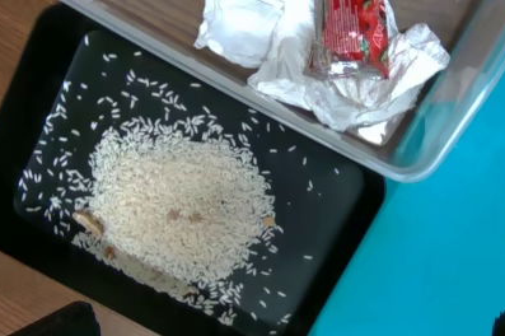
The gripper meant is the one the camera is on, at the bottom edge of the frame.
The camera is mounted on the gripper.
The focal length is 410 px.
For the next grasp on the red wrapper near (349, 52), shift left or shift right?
Horizontally, the red wrapper near (349, 52) is offset from the gripper to the right.

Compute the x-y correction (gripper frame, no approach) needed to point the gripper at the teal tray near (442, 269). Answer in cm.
To line the gripper up with the teal tray near (442, 269) in its own frame, it should move 11.5 cm to the right and 13.6 cm down.

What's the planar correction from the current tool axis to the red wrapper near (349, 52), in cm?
To line the gripper up with the red wrapper near (349, 52) in its own frame, it should move 3.4 cm to the right and 2.8 cm up.

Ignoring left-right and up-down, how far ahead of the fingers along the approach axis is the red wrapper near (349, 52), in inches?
Ignoring sideways offset, the red wrapper near (349, 52) is ahead of the fingertips along the gripper's axis by 8.1 in.

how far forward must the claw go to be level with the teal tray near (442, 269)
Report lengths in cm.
The along-axis distance from the fingertips to the teal tray near (442, 269) works out to 19.2 cm.

